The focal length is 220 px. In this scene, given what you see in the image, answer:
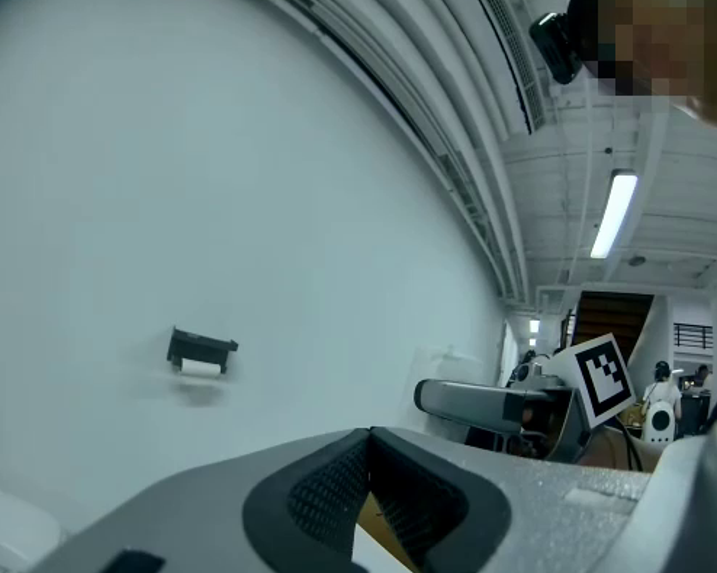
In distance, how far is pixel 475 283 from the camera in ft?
7.92

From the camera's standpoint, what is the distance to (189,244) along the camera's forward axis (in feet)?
1.85

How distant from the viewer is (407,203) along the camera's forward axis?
1392 millimetres

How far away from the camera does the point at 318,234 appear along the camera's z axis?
2.944 feet

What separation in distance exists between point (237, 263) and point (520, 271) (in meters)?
3.34

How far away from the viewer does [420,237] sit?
1.49 meters

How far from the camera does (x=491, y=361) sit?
126.54 inches

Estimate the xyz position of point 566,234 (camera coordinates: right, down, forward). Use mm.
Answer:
(2511, -724, 2033)

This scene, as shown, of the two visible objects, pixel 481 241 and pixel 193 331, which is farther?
pixel 481 241

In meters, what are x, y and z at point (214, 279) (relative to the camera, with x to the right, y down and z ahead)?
(-0.440, -0.031, 0.611)

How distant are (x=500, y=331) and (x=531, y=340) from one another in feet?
10.59

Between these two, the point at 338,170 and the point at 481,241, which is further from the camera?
the point at 481,241

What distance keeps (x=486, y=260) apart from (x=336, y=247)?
2.74m

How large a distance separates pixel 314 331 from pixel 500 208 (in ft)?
7.06

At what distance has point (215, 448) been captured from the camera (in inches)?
20.96

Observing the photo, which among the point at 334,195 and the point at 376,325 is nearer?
the point at 334,195

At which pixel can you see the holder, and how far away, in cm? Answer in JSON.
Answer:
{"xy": [201, 351], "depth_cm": 55.5}

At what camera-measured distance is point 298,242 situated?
0.83 m
